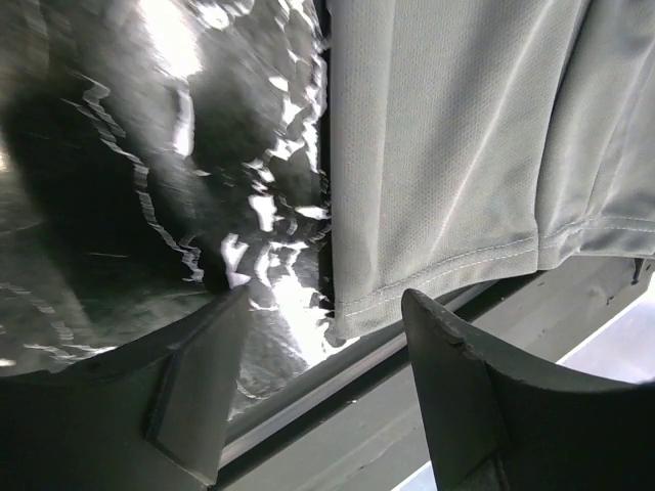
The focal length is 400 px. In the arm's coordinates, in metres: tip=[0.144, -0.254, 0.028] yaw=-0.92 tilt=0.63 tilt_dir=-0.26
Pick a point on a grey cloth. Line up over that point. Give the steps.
Grey cloth: pixel (492, 148)
Going straight down, the gripper lands at: (300, 276)
Gap right in the picture ≈ 0.100 m
Gap up in the picture ≈ 0.042 m
Picture right, in the arm's axes = (cos(yaw), sin(yaw)) = (cos(-0.92), sin(-0.92)) = (0.606, -0.796)
Picture up, in the arm's axes = (-sin(yaw), cos(yaw)) = (0.796, 0.606)
Move = gap right × picture right + gap up × picture up = 0.100 × (0.606, -0.796) + 0.042 × (0.796, 0.606) = (0.094, -0.054) m
Goal = tip + move = (0.144, -0.254) + (0.094, -0.054) = (0.238, -0.308) m
Length of the move = √(0.094² + (-0.054)²) = 0.108 m
Lined up before the move (within 0.02 m)? 0.108 ≥ 0.02, so no
